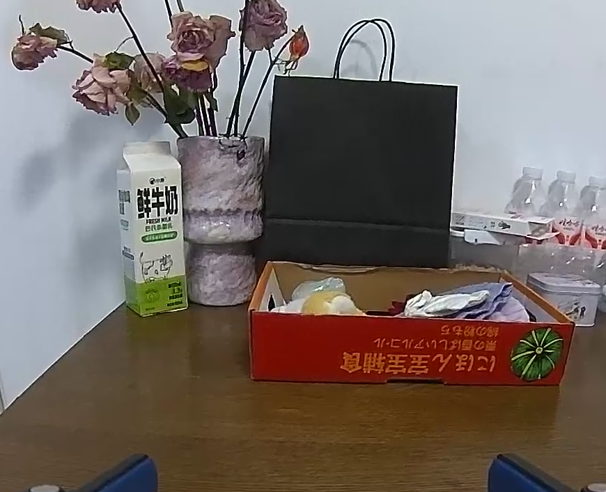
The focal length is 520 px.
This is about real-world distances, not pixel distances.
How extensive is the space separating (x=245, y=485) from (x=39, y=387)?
0.878ft

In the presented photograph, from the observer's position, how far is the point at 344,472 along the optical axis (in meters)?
0.344

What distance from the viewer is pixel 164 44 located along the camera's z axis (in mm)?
787

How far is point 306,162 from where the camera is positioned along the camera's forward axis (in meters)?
0.705

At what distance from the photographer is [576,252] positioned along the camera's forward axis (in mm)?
765

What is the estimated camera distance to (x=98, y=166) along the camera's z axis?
827mm

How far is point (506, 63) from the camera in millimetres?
768

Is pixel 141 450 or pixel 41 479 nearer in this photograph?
pixel 41 479

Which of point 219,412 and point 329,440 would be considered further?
point 219,412

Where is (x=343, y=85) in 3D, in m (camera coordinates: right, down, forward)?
(0.054, -0.221, 0.691)

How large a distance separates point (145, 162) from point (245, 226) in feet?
0.537

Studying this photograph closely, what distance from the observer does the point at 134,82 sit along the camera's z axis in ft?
2.161

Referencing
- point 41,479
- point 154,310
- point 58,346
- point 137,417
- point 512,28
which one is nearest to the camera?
point 41,479

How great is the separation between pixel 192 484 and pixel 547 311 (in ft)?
1.391

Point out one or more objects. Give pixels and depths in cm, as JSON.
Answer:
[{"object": "table", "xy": [327, 422], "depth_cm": 41.8}, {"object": "black paper bag", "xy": [360, 172], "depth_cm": 70.2}, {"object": "milk carton", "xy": [152, 227], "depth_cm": 67.5}]

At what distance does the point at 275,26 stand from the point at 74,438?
505 millimetres

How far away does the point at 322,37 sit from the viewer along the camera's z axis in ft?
2.553

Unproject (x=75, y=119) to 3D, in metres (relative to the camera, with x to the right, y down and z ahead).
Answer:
(-0.385, -0.228, 0.814)
